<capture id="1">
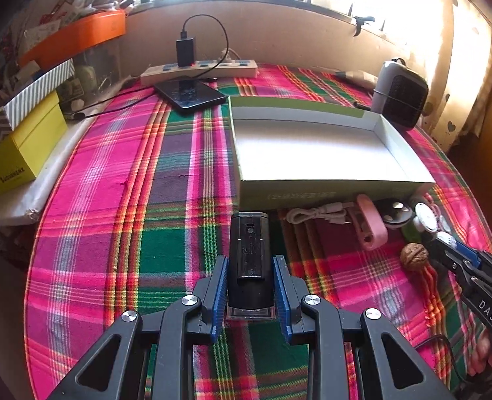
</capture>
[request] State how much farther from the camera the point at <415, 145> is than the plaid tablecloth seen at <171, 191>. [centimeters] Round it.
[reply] 11cm
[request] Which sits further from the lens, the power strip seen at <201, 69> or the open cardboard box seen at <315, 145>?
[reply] The power strip
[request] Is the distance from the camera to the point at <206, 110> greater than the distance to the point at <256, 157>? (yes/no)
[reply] Yes
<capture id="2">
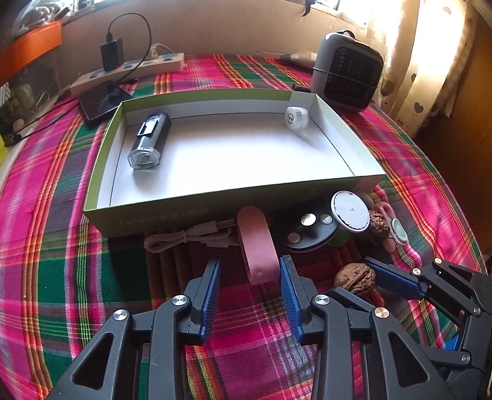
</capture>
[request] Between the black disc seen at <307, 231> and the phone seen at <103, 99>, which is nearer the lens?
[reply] The black disc
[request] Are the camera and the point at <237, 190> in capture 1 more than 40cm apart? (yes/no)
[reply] No
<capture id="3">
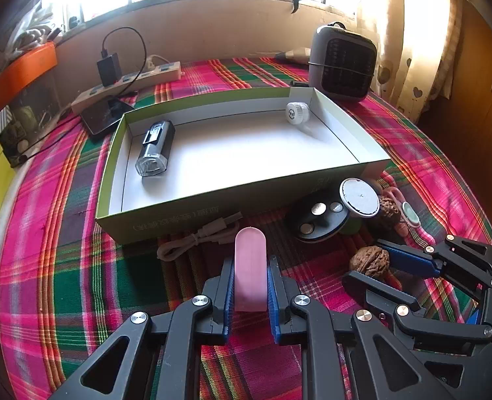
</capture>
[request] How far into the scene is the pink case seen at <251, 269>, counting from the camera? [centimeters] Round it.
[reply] 10cm
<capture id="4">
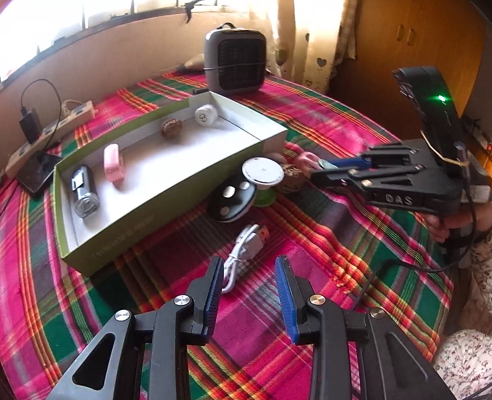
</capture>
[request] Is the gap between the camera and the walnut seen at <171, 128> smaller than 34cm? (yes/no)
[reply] Yes
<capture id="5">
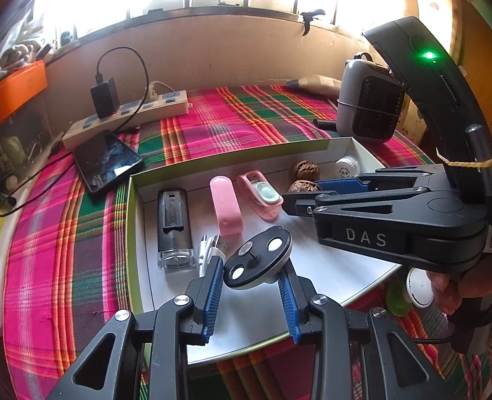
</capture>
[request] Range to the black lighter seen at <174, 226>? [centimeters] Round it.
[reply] 13cm
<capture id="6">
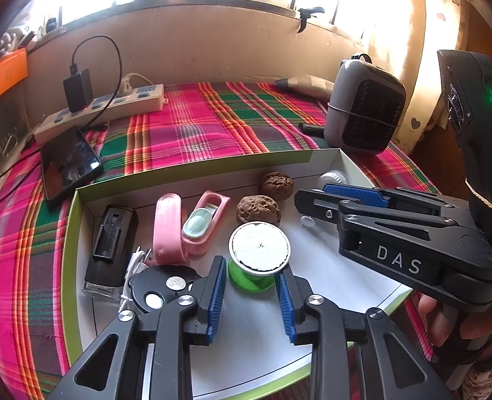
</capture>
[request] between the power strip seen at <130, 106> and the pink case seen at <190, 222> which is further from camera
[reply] The power strip
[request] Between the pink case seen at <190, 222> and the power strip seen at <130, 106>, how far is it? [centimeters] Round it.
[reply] 25cm
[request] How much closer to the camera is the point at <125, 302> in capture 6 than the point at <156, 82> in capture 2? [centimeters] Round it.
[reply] 19cm
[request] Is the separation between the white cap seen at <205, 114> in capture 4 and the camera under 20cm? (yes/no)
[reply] No
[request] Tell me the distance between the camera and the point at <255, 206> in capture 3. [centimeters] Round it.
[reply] 14cm
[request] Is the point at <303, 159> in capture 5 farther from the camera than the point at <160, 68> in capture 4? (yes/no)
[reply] No
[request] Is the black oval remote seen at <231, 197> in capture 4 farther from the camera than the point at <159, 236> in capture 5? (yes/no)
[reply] Yes
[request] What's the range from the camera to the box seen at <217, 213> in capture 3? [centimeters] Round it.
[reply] 13cm
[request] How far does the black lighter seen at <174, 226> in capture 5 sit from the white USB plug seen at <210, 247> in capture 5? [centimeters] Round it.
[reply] 3cm
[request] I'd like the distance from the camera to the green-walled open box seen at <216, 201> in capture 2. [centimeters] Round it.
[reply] 12cm
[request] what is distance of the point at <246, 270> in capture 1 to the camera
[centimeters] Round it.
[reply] 10cm
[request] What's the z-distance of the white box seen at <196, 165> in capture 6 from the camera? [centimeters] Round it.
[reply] 14cm
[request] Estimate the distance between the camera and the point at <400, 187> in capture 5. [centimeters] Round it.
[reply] 12cm
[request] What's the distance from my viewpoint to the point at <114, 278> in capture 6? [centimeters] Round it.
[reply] 9cm
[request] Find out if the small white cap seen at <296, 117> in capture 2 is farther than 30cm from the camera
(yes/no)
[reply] No
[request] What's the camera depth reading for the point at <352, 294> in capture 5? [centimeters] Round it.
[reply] 12cm
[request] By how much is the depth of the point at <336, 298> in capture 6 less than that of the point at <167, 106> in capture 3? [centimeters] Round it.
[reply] 8cm
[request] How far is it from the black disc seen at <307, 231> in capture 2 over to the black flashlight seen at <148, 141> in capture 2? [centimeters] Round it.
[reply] 15cm
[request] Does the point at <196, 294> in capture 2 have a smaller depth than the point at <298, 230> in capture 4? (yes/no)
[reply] Yes
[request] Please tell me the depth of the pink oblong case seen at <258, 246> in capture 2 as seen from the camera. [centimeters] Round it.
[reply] 11cm
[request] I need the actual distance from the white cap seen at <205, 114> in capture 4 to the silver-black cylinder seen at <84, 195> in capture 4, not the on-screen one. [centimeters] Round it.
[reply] 18cm
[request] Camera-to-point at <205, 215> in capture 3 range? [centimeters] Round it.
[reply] 13cm
